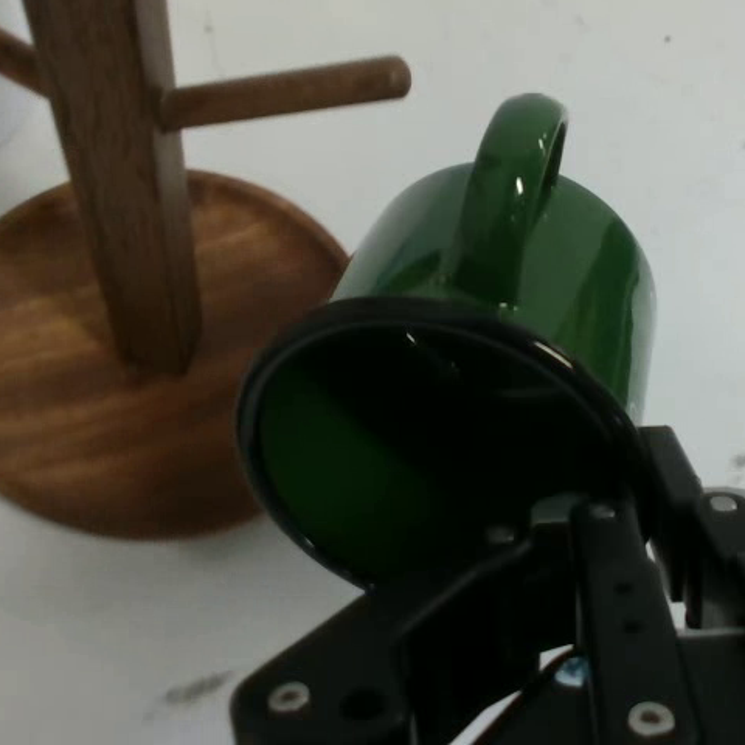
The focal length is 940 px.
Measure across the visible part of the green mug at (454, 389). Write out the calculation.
Physical size ≈ 10.3 cm
Opposite edges: (289, 535), (631, 233)
Apparent size = sqrt((631 - 289)^2 + (535 - 233)^2) = 456 px
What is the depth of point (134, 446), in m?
0.296
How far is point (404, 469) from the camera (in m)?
0.231
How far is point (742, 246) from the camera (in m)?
0.421
